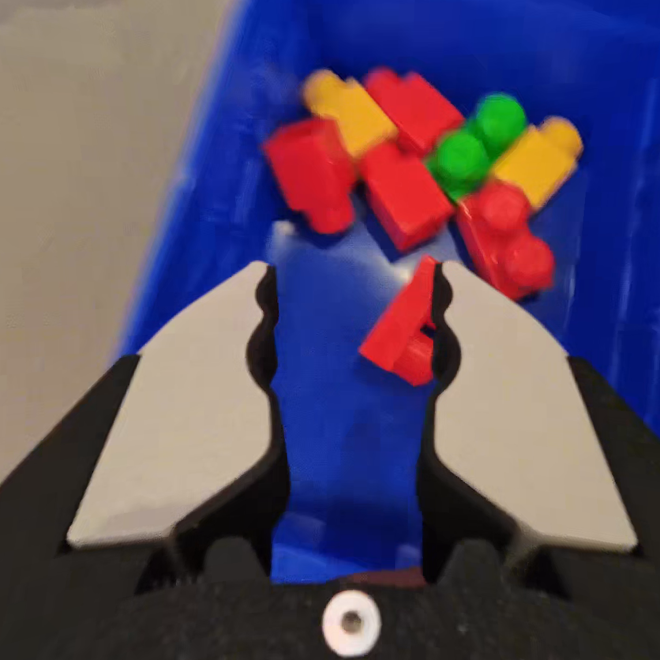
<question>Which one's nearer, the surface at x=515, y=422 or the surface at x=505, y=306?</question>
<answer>surface at x=515, y=422</answer>
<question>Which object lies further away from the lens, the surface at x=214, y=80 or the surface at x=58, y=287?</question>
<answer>surface at x=58, y=287</answer>
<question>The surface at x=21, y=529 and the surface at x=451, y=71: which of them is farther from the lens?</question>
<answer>surface at x=451, y=71</answer>
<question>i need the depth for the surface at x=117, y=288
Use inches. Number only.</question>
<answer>11.4</answer>
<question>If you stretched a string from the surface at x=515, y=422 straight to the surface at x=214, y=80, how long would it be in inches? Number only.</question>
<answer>7.1</answer>
